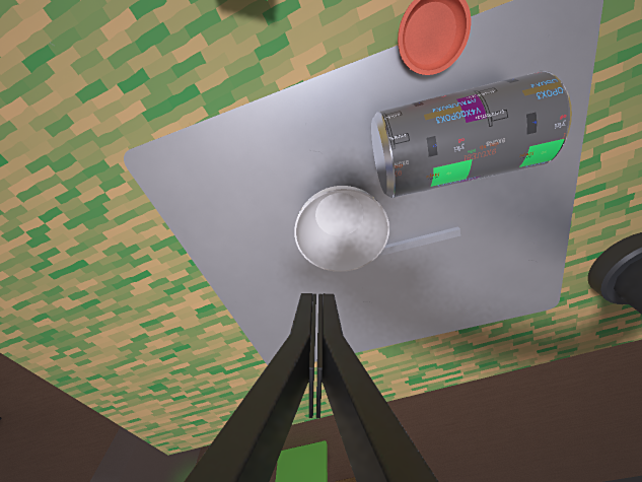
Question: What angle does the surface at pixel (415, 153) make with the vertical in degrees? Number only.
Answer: 78

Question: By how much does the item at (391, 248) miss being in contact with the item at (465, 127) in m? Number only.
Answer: 0.071

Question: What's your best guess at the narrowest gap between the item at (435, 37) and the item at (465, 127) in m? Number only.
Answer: 0.018

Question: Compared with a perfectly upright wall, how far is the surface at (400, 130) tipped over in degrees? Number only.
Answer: 46

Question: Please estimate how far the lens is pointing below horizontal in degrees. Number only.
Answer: 59

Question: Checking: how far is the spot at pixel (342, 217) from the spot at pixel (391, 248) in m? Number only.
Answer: 0.065

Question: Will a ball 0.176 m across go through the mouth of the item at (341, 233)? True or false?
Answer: false

